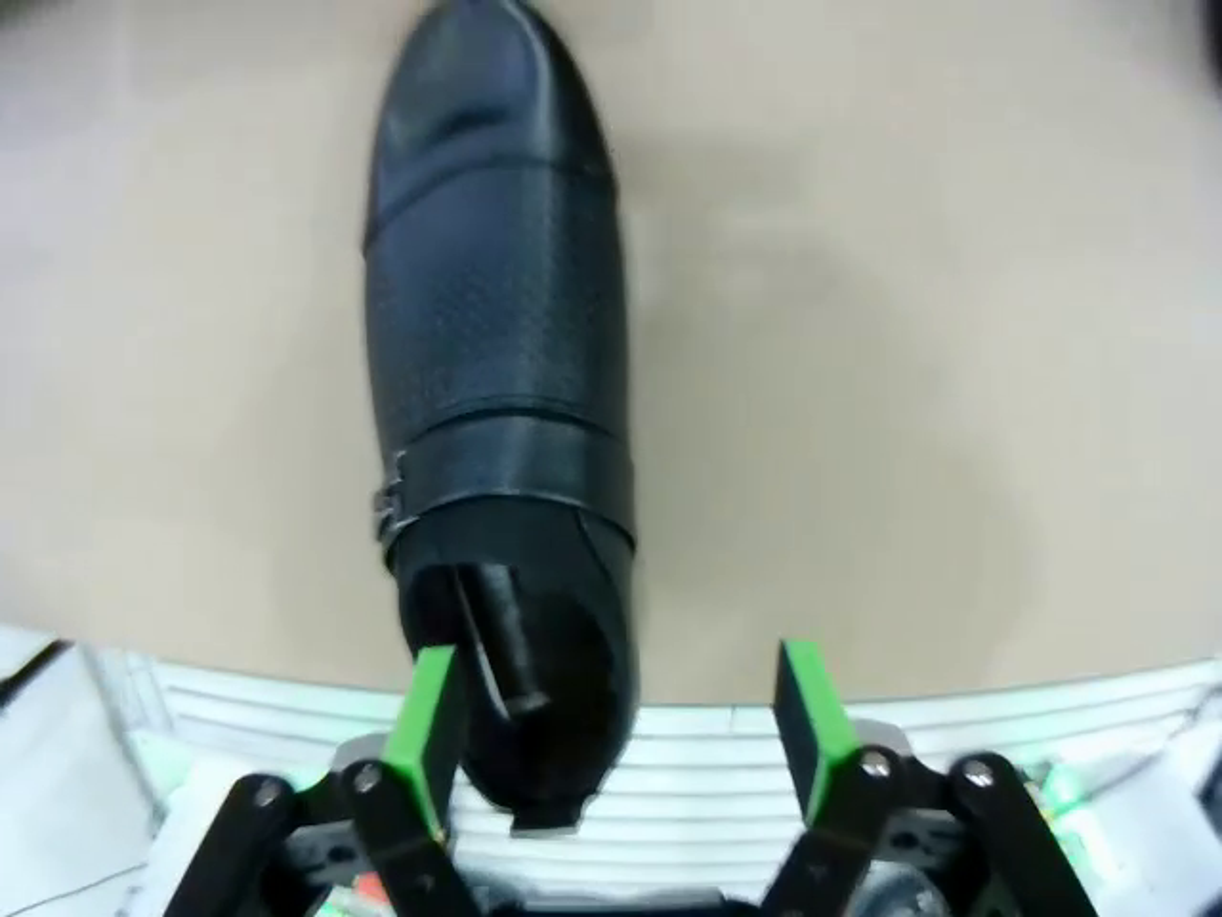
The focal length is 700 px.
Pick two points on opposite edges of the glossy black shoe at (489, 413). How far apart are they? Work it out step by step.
Actual size ≈ 7.4 cm
Edge pixels: (377, 418), (625, 409)
Apparent size = √((625 − 377)² + (418 − 409)²) = 248 px
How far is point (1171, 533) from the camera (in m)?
0.264
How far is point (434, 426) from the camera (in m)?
0.186
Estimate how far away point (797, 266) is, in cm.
23.3
